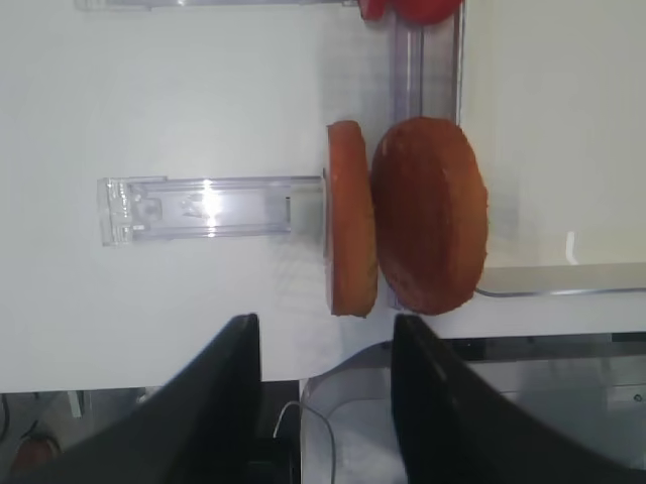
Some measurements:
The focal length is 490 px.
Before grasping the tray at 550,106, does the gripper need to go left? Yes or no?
no
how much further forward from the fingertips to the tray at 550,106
Approx. 18.7 cm.
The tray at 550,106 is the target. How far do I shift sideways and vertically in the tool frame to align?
13.1 cm to the right, then 2.6 cm up.
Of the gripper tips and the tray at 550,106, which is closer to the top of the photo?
The tray at 550,106.
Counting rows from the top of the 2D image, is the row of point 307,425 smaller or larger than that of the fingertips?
Larger.
